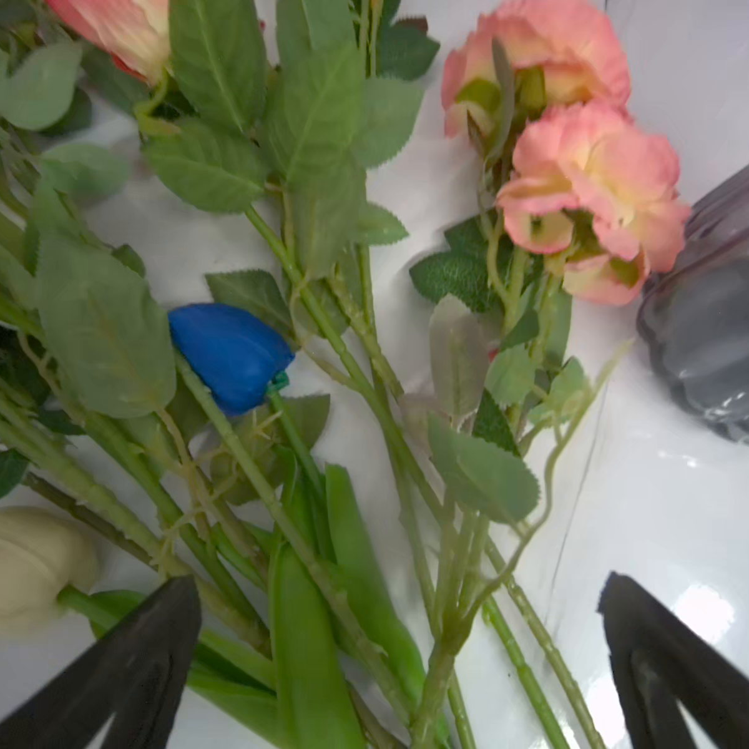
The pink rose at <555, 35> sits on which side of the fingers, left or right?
Right.
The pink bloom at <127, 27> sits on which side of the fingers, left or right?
Left.
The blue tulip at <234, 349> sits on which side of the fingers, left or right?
Left.
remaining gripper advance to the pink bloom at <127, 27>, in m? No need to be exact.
~0.11 m.
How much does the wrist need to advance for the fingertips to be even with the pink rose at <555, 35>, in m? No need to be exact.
~0.11 m.
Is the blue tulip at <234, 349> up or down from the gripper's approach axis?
Up.
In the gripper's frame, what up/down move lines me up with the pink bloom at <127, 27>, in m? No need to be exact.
Up 0.12 m.
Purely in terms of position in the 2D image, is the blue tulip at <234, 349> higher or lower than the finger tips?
Higher.
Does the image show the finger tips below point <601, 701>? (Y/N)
N.
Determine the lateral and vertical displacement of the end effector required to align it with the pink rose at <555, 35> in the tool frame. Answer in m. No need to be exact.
Right 0.05 m / up 0.12 m.
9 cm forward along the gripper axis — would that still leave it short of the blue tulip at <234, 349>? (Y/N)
N.
